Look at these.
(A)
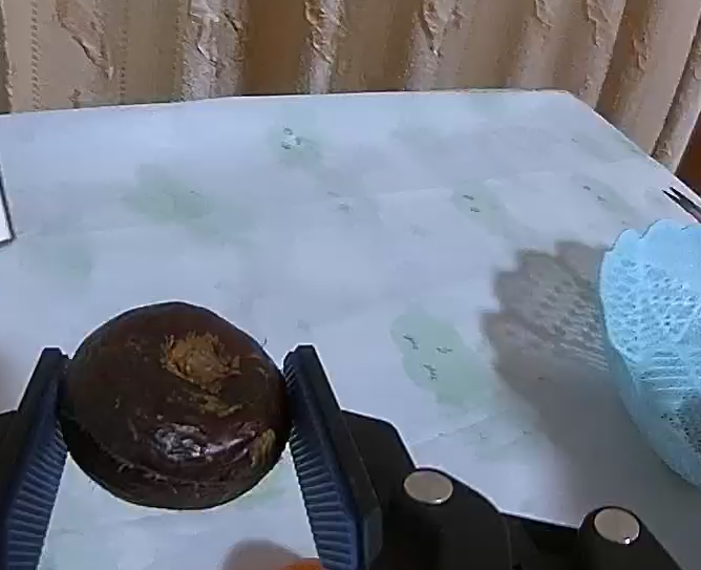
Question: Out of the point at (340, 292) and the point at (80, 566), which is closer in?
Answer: Between the point at (340, 292) and the point at (80, 566), the one more in the foreground is the point at (80, 566).

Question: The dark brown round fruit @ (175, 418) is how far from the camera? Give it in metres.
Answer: Seen from the camera, the dark brown round fruit @ (175, 418) lies at a depth of 0.101 m.

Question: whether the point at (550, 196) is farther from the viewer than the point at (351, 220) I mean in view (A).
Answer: Yes

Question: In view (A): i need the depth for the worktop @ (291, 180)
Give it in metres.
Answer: The worktop @ (291, 180) lies at roughly 0.451 m from the camera.

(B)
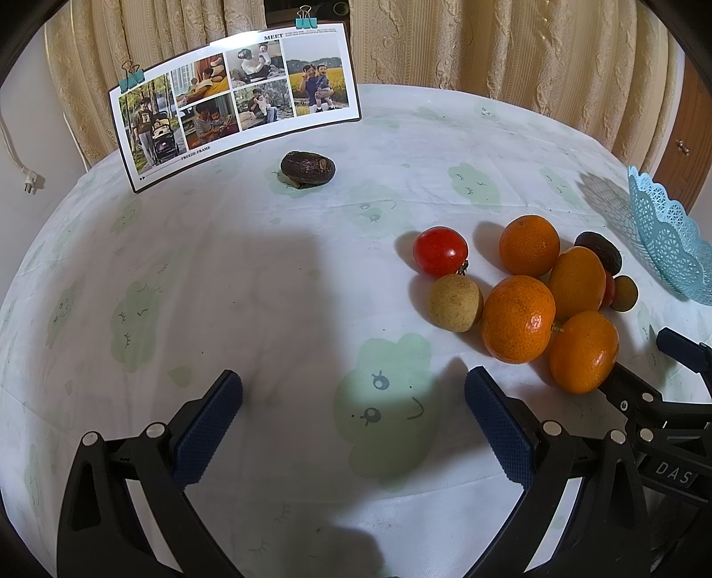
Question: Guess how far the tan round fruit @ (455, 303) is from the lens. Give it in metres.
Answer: The tan round fruit @ (455, 303) sits 0.113 m from the camera.

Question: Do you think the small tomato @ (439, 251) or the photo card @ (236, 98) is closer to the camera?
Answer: The nearer to the camera, of the small tomato @ (439, 251) and the photo card @ (236, 98), is the small tomato.

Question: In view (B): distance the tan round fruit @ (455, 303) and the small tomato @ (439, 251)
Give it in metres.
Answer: The actual distance between the tan round fruit @ (455, 303) and the small tomato @ (439, 251) is close to 0.032 m.

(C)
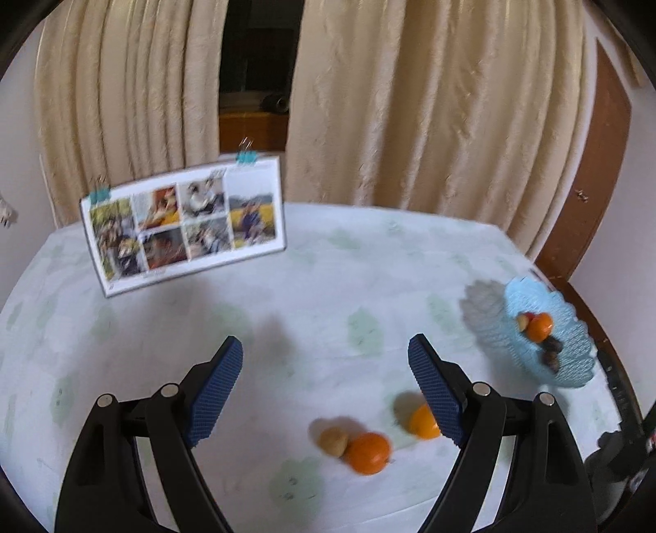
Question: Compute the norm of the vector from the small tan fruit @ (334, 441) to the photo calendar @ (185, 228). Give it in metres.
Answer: The distance from the small tan fruit @ (334, 441) to the photo calendar @ (185, 228) is 0.306 m.

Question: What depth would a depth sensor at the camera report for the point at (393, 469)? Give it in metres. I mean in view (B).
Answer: Seen from the camera, the point at (393, 469) lies at a depth of 0.091 m.

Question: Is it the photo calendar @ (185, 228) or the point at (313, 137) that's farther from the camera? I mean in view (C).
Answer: Checking the photo calendar @ (185, 228) against the point at (313, 137), the farther from the camera turns out to be the point at (313, 137).

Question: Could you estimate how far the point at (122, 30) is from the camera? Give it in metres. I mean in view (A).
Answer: Looking through the camera, the point at (122, 30) is about 0.613 m away.

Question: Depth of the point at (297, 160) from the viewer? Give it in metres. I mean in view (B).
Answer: From the lens, the point at (297, 160) is about 0.182 m away.

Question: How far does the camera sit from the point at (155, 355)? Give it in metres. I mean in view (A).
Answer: The range from the camera to the point at (155, 355) is 0.106 m.

